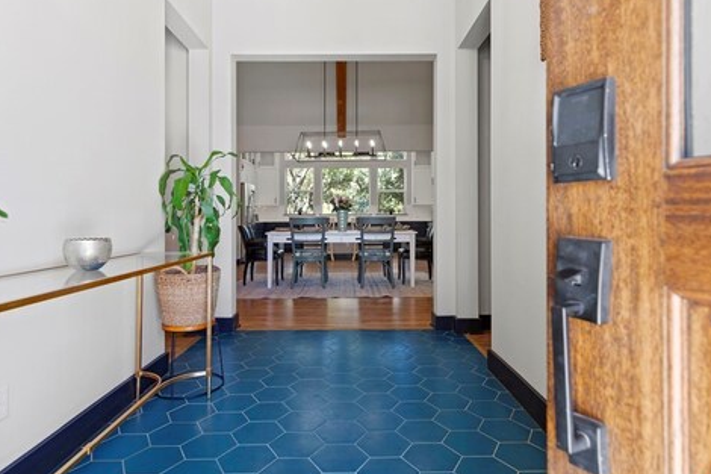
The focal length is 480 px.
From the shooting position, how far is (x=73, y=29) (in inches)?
77.0

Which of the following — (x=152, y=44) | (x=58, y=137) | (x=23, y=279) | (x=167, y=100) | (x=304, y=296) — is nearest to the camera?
(x=23, y=279)

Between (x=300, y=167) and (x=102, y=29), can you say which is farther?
(x=300, y=167)

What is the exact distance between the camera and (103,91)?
2211 millimetres

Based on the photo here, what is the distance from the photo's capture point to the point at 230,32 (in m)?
3.86

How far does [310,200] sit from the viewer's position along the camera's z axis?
34.8 feet

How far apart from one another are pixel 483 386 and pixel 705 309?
2.55 meters

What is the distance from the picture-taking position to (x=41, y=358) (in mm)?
1865

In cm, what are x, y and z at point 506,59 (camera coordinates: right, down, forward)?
(84, -100, 265)

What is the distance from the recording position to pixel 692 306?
459 mm

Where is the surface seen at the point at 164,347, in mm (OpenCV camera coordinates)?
(-1244, 709, 3145)

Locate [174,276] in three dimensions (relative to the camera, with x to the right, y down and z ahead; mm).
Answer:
(-1076, 228, 2852)

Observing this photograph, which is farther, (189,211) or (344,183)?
(344,183)

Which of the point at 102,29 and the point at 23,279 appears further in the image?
the point at 102,29

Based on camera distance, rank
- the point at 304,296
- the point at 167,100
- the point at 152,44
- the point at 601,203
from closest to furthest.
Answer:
the point at 601,203, the point at 152,44, the point at 167,100, the point at 304,296

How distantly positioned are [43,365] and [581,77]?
2.10 metres

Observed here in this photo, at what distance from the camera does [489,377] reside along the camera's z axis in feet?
9.79

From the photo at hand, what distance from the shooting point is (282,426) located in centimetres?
235

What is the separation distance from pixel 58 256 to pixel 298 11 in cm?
285

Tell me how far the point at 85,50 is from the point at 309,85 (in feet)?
21.1

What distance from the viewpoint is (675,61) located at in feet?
1.49

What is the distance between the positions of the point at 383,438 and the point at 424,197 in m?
8.30

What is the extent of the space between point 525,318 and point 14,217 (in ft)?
7.55
